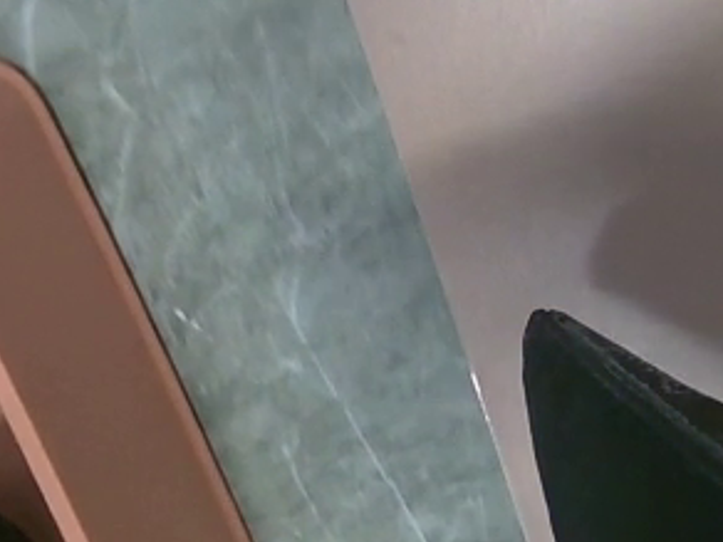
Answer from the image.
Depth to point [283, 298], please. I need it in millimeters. Approximately 202 mm
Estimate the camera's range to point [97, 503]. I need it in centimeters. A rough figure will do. Approximately 21 cm
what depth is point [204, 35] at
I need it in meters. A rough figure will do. Approximately 0.19 m
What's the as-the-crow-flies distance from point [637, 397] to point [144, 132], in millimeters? Approximately 132 mm
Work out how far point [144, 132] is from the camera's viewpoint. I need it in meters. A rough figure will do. Approximately 0.21 m
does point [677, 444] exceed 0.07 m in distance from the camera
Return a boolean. True
